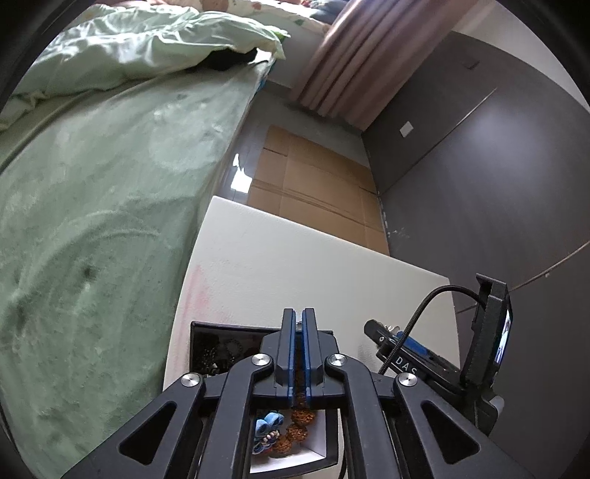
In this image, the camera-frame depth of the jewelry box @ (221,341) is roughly 138 mm.
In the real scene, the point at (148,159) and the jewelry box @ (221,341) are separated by 234 mm, point to point.
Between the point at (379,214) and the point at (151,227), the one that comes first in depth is the point at (151,227).
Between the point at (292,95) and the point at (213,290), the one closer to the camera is the point at (213,290).
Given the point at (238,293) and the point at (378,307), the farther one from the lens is the point at (378,307).
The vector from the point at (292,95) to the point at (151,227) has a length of 1420 mm.
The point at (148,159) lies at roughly 218 mm from the camera.
